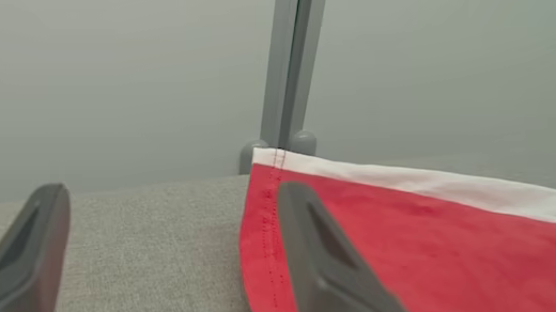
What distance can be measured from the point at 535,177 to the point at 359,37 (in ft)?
1.092

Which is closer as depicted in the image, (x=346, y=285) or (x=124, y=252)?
(x=346, y=285)

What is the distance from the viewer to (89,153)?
2.011ft

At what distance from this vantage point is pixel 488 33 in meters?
0.764

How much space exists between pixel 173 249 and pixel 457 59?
0.592 meters

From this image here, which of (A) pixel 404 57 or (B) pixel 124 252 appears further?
(A) pixel 404 57

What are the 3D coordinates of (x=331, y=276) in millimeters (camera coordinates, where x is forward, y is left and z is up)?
(84, -8, -19)

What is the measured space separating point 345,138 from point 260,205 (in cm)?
50.6

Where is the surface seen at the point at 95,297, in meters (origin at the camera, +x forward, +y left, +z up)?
(0.248, 0.089, -0.070)

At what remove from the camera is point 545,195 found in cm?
30.4

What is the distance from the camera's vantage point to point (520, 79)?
2.719 ft

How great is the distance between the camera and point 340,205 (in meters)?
0.286

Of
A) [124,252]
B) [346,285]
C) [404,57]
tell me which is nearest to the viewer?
[346,285]

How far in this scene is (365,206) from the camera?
11.28 inches

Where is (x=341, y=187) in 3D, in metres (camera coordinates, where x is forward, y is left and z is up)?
(0.290, -0.033, -0.017)

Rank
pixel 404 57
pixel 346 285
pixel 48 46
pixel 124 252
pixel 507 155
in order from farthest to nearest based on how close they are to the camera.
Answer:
pixel 404 57, pixel 48 46, pixel 507 155, pixel 124 252, pixel 346 285

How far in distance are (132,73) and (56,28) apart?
0.098m

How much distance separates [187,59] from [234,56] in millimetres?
58

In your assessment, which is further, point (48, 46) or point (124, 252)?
point (48, 46)

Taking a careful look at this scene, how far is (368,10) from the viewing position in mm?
679

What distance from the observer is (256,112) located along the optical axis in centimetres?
68.1

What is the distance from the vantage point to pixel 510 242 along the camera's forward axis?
0.910ft

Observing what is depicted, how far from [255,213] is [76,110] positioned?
38.4 cm
